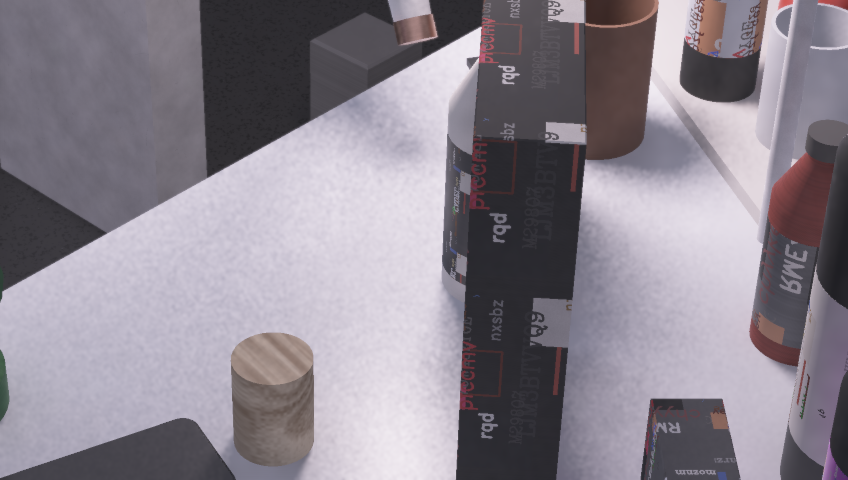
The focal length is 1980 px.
more distant: the surface at (555, 394) or the bottle located at (793, 246):
the bottle located at (793, 246)
the cylinder located at (273, 398) observed depth:
1.2 m
depth to the surface at (458, 167):
1.3 m
